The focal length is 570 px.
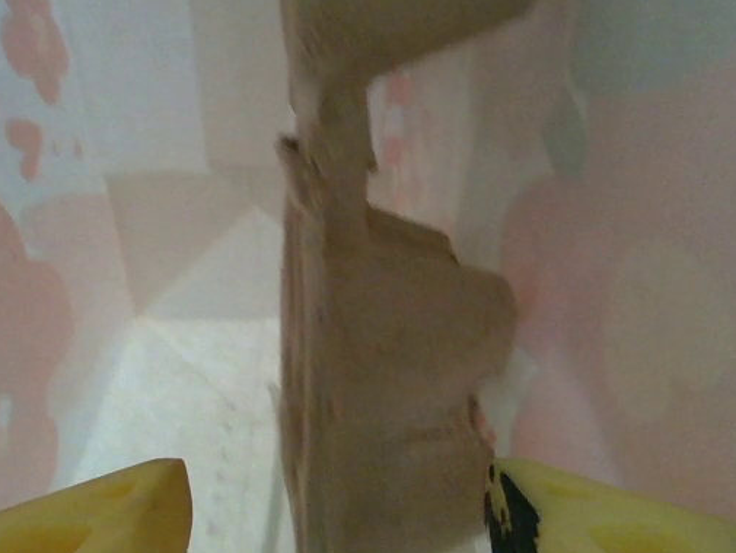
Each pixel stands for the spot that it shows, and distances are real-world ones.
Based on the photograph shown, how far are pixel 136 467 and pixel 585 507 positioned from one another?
6.3 centimetres

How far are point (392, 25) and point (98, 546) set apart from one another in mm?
67

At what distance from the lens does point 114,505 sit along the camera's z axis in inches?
2.82

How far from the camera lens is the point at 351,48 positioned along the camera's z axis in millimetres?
62

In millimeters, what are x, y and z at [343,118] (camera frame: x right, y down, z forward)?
(-3, -18, 64)

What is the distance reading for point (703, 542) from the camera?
67 millimetres

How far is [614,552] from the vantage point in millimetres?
72

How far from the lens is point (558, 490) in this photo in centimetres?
7.8

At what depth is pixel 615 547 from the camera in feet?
0.238

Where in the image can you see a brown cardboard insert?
(378, 358)

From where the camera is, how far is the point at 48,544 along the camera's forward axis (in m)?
0.068

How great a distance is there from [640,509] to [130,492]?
0.066 meters

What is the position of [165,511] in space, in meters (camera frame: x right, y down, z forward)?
(-0.028, 0.033, 0.078)

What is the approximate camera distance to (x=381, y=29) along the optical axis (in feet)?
0.206
